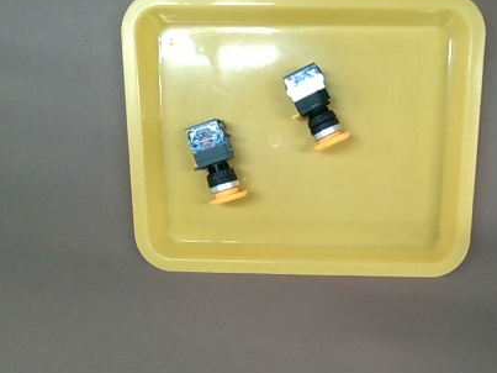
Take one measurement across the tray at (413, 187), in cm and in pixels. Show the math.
Actual size ≈ 33.4 cm
Edges: (127, 134), (477, 134)
Size in pixels = 477 - 127 = 350 px
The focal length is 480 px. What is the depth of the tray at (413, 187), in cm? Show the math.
Distance from the camera = focal length * actual size / size in pixels = 480 * 33.4 / 350 = 45.8 cm
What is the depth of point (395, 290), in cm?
50.5
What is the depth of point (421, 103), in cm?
46.6
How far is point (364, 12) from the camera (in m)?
0.437
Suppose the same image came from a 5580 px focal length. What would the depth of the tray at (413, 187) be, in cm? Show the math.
Distance from the camera = focal length * actual size / size in pixels = 5580 * 33.4 / 350 = 532.5 cm
